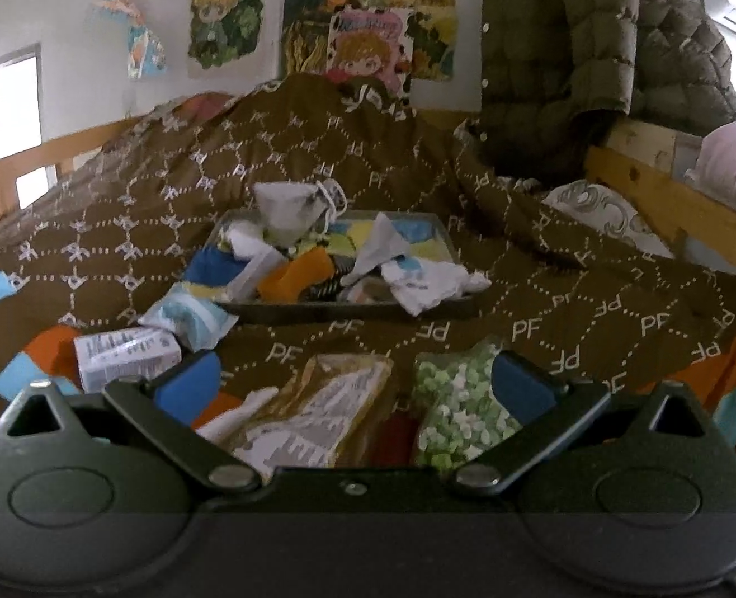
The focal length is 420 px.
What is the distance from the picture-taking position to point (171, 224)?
678 mm

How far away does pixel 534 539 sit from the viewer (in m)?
0.045

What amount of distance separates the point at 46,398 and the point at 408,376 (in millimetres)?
374

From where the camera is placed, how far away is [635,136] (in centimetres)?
56.7

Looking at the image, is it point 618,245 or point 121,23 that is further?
point 121,23

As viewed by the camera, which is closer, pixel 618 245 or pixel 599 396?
pixel 599 396

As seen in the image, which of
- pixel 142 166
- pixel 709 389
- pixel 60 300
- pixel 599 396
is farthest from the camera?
pixel 142 166

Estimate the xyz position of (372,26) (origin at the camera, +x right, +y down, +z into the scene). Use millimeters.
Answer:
(10, -809, 1055)

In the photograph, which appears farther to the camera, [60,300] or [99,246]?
[99,246]

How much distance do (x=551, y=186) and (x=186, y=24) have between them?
4.008 ft

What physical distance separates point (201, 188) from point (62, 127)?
1.103 metres

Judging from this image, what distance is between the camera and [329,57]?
1.102 metres

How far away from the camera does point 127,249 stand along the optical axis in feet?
1.956

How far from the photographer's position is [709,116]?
53.0 centimetres

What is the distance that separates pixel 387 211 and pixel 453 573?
0.716 meters

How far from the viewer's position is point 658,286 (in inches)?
16.48

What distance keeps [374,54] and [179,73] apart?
64.8cm

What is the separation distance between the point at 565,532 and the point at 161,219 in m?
0.769

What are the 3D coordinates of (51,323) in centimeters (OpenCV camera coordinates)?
(-40.2, 3.7, 41.9)

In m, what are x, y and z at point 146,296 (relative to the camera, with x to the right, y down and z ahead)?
(-0.321, 0.000, 0.545)

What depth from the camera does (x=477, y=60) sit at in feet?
3.544

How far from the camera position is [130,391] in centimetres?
8.2

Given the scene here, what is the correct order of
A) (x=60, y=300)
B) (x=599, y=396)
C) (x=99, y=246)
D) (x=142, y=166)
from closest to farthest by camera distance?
(x=599, y=396)
(x=60, y=300)
(x=99, y=246)
(x=142, y=166)
